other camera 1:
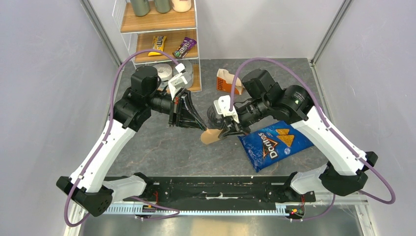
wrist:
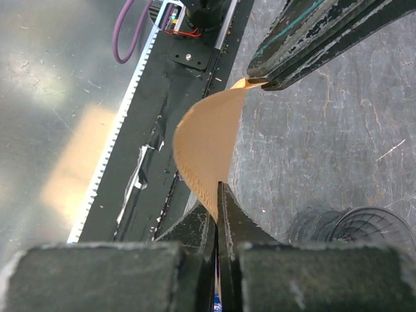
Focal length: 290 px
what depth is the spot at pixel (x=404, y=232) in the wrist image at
approx. 314 mm

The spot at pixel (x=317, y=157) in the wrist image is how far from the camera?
approx. 497 mm

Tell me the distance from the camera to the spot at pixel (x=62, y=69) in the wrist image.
approx. 517 mm

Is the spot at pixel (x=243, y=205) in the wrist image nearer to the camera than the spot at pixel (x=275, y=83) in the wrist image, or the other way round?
the spot at pixel (x=275, y=83) in the wrist image

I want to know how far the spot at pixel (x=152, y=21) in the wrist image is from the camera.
approx. 534 mm

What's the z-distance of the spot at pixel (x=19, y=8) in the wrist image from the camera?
approx. 535 mm

